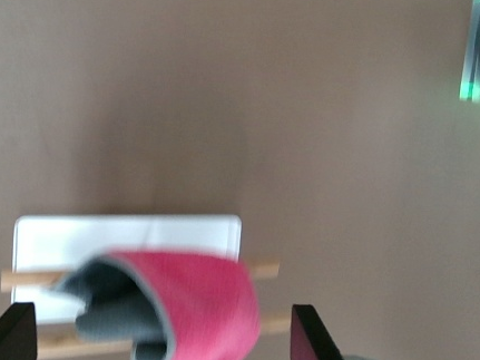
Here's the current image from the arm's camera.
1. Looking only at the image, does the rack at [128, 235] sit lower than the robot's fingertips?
No.
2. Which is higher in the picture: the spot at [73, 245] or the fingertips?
The spot at [73, 245].
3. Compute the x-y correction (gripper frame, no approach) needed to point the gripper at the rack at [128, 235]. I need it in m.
Left: 0.056 m, down: 0.052 m.
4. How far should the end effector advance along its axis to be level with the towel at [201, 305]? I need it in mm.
111 mm.
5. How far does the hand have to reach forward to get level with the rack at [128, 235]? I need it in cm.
27.7 cm.
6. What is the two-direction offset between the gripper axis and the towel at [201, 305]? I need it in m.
Right: 0.015 m, down: 0.050 m.
